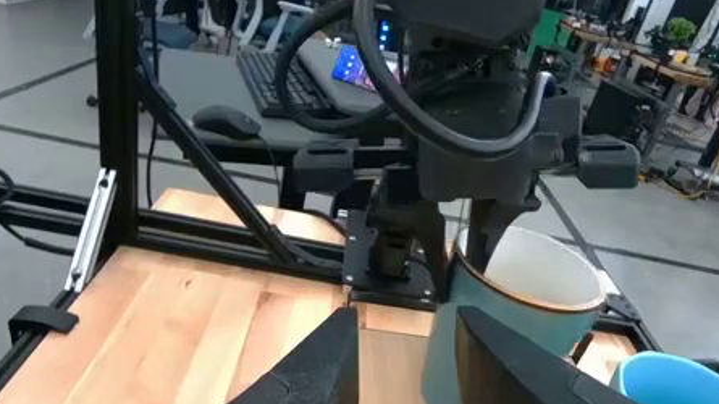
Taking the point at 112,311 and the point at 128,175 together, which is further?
the point at 128,175

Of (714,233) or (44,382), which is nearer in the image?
(44,382)

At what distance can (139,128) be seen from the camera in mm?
637

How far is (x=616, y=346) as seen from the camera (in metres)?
0.710

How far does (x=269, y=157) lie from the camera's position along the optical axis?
0.975 meters

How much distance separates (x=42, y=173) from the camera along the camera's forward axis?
8.453 ft

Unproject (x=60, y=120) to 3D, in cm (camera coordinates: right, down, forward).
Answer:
(-178.3, -48.3, 316.4)

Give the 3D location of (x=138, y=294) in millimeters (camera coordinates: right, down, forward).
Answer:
(-261, 110, 615)

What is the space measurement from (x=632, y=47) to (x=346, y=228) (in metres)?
4.871

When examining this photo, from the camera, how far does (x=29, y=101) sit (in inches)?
130.40

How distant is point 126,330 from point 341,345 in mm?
550

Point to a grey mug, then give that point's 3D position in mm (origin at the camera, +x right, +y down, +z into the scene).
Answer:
(529, 306), at (94, 58, 287)

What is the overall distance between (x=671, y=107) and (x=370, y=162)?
5004mm

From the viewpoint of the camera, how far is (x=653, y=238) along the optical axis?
3.332 metres

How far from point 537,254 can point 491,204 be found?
0.259 ft

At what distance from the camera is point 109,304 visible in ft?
1.931

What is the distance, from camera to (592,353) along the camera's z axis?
68.4 centimetres

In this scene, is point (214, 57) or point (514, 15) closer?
point (514, 15)
